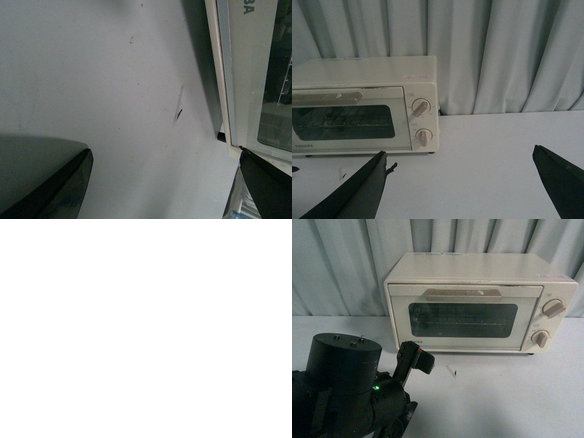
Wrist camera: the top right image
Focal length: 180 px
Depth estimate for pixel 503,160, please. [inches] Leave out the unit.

17.2

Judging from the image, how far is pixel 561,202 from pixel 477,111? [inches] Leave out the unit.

21.1

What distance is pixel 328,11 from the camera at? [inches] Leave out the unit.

17.3

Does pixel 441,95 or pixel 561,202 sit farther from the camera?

pixel 441,95

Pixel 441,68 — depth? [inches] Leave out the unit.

20.4

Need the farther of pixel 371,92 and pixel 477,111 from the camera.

pixel 477,111

